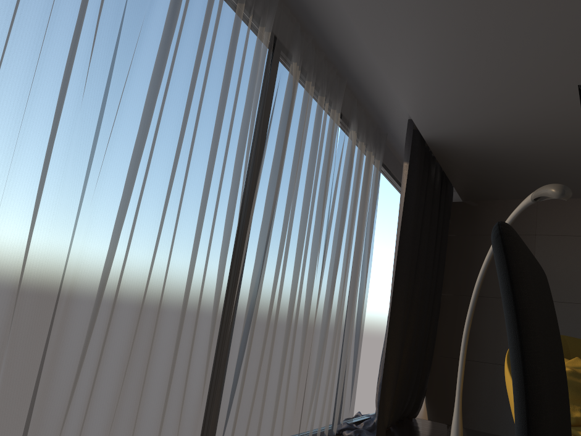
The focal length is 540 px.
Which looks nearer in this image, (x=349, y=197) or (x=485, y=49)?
(x=485, y=49)

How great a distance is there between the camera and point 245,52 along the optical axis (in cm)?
293

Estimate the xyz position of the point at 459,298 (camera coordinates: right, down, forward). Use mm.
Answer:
(1895, 911, 5952)

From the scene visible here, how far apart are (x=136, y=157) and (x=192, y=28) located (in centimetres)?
75

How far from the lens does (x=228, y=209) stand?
2.85m

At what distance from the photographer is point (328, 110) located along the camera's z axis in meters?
3.98

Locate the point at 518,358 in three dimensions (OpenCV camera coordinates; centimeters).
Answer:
(29, 18, 66)

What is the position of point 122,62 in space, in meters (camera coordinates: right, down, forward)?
(-0.64, -0.60, 2.20)

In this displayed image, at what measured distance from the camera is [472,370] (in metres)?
5.65

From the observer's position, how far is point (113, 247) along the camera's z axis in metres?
2.14

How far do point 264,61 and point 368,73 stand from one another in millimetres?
1165

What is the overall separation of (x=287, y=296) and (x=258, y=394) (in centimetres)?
63

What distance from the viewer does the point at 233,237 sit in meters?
2.93

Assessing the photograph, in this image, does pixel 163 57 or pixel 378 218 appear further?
pixel 378 218

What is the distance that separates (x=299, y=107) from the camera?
3.55 meters

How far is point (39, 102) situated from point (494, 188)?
470 centimetres

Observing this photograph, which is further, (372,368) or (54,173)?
(372,368)

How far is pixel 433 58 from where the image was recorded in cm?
325

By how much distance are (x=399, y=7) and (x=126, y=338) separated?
6.84 feet

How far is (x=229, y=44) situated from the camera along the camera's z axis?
2.79 meters

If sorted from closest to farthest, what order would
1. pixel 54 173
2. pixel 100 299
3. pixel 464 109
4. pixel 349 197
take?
1. pixel 54 173
2. pixel 100 299
3. pixel 464 109
4. pixel 349 197

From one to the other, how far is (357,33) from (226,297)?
187cm

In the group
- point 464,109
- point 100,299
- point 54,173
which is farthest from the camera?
point 464,109
